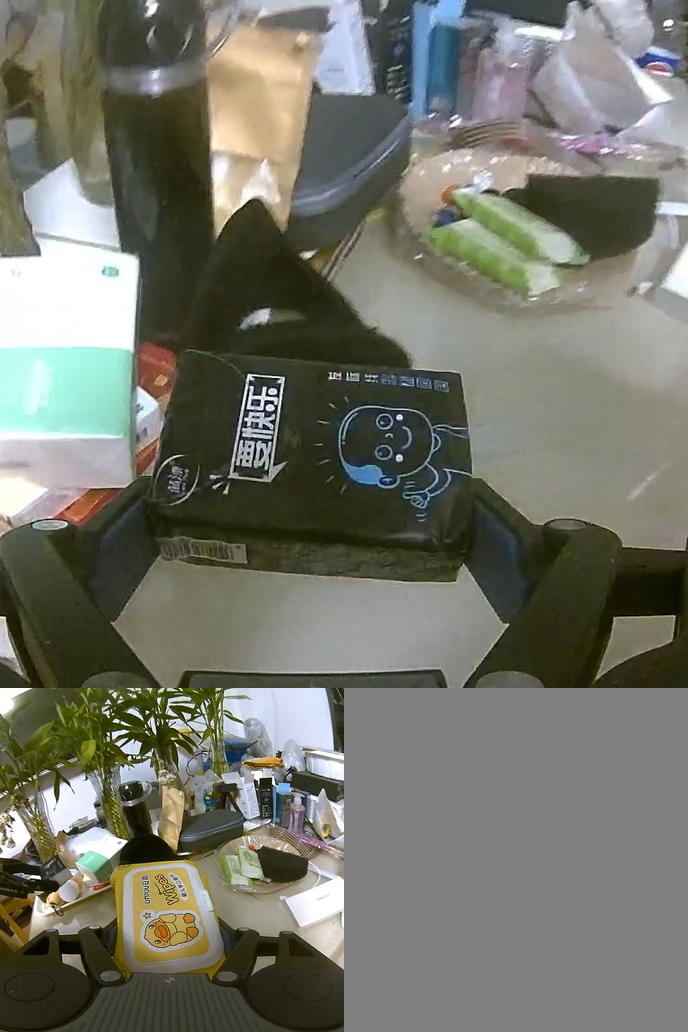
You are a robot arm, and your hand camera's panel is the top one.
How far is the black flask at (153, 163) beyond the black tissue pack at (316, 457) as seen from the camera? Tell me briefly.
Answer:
22.6 centimetres.
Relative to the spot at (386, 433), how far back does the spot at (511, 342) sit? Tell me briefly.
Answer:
by 34.4 centimetres
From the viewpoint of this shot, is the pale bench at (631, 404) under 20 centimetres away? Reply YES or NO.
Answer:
NO
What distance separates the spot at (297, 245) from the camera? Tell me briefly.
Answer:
Roughly 51.2 centimetres.
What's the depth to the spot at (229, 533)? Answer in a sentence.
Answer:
That's 12.7 centimetres.
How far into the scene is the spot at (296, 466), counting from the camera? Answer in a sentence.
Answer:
The camera is 13.6 centimetres from the spot at (296, 466).
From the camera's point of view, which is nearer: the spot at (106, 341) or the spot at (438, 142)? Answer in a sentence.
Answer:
It looks like the spot at (106, 341) is nearer.
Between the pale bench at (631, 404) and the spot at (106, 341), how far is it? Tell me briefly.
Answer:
approx 34.9 centimetres
